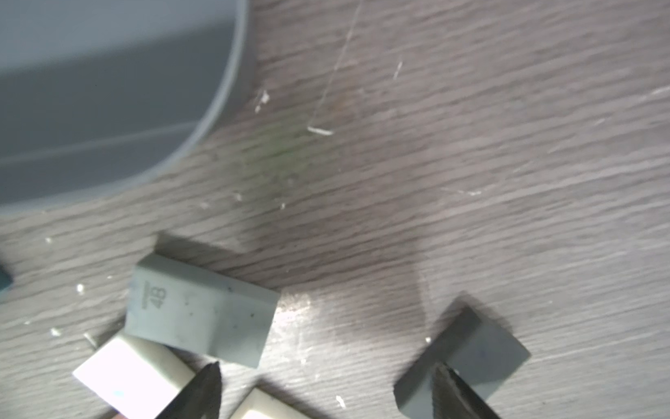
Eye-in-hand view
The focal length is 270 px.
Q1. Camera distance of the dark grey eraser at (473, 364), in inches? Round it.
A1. approximately 4 in

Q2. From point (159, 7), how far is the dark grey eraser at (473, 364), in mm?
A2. approximately 138 mm

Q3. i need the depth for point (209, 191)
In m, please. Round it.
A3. approximately 0.08 m

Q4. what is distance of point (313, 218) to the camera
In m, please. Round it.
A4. approximately 0.09 m

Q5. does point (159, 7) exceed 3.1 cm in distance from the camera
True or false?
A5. true

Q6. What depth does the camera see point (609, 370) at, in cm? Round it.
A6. approximately 11 cm

